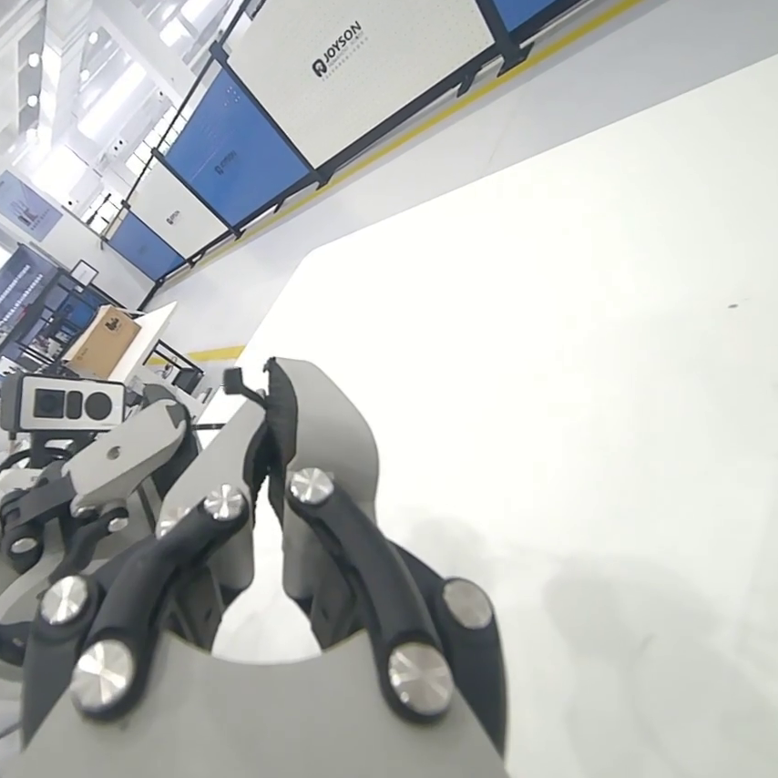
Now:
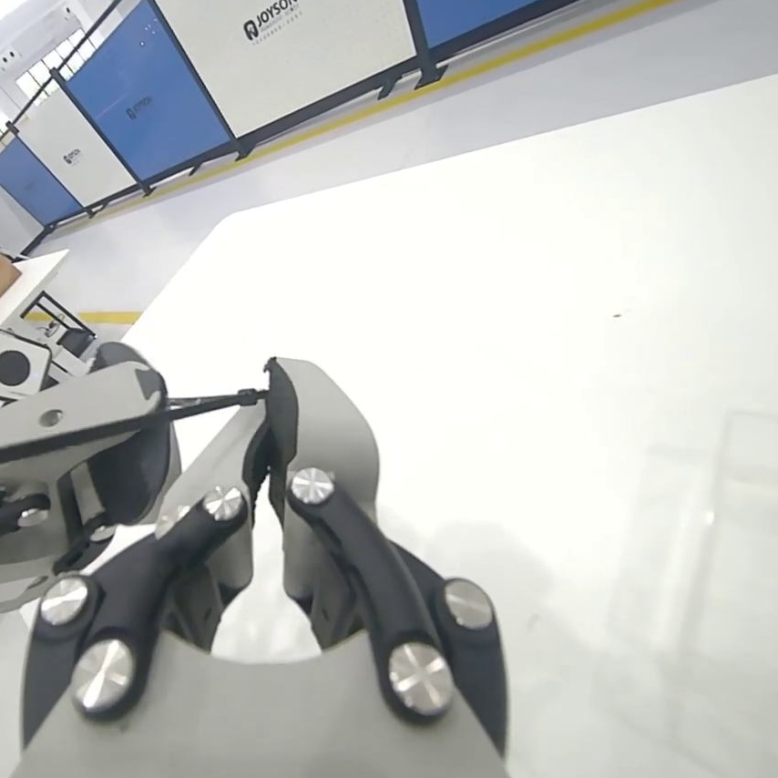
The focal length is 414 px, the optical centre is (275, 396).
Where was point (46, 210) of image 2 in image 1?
[156, 268]
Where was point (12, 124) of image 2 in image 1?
[125, 201]
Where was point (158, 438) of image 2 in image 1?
moved
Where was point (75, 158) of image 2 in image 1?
[175, 219]
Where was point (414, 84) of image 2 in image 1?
[496, 71]
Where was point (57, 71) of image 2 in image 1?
[157, 148]
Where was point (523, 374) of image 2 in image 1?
[623, 381]
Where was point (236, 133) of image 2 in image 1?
[314, 165]
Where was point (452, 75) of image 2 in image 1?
[539, 51]
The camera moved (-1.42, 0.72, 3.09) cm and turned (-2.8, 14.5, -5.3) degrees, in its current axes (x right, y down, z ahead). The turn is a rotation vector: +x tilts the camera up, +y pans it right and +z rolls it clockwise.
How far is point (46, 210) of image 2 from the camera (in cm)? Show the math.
Same point in image 1: (156, 268)
Lens distortion: small
Corrected for the turn = (156, 268) rotated by (2.8, -14.5, 5.3) degrees = (43, 212)
Parallax in x = 43 - 46 = -3 px, too small to triangulate
Depth by eye ~ 431.5 cm
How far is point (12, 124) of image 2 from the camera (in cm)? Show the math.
Same point in image 1: (125, 201)
Lens distortion: too large to triangulate
Depth by eye ~ 363.9 cm
